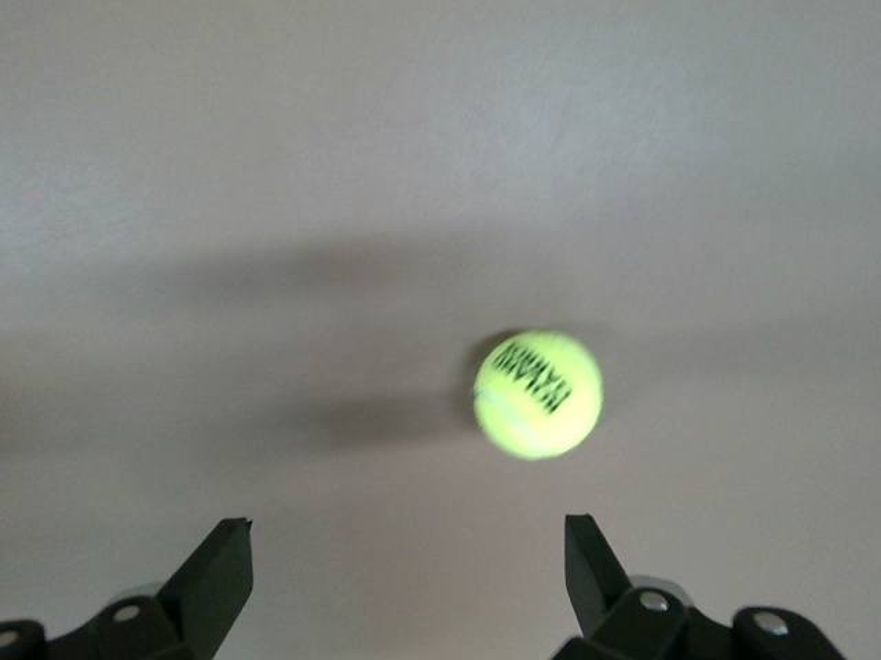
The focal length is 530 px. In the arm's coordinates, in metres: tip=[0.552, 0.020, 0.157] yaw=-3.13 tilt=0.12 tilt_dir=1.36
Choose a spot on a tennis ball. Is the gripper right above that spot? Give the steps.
Tennis ball: at (540, 378)
Where the gripper would land: (429, 370)
Gap right in the picture: about 0.057 m
Gap up in the picture: about 0.012 m
Picture right, in the arm's axes = (cos(yaw), sin(yaw)) = (cos(-3.13), sin(-3.13)) = (-1.000, -0.012)
Picture up, in the arm's axes = (-sin(yaw), cos(yaw)) = (0.012, -1.000)
Move = gap right * picture right + gap up * picture up = 0.057 * (-1.000, -0.012) + 0.012 * (0.012, -1.000) = (-0.057, -0.013) m
New position = tip + move = (0.552, 0.020) + (-0.057, -0.013) = (0.495, 0.007) m
Length of the move = sqrt((-0.057)^2 + (-0.013)^2) = 0.058 m
Lined up (within 0.02 m)? 0.058 >= 0.02, so no
